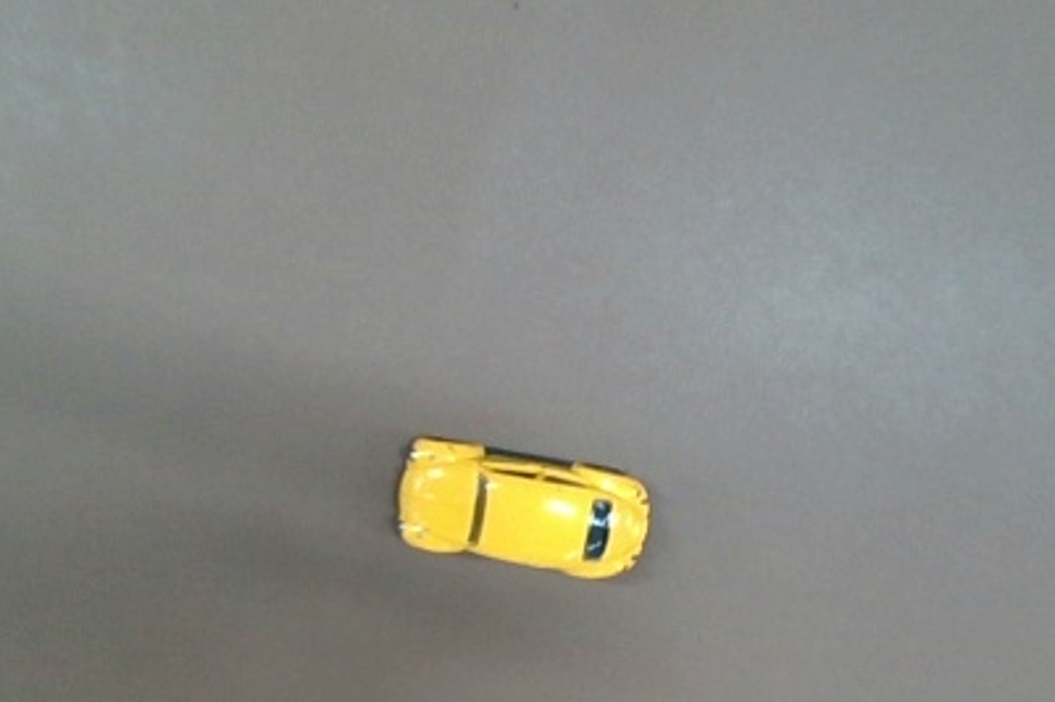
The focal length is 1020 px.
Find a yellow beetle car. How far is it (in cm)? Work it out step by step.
Pixel: (503, 506)
Edge pixels: (402, 488), (645, 531)
Size in the image = √((645 − 402)² + (531 − 488)²) = 247 px
True size ≈ 10.2 cm
Depth = focal length × true size / size in the image = 1020 × 10.2 / 247 = 42.1 cm
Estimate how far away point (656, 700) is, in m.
0.46
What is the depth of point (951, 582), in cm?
44.1
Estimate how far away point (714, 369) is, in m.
0.43
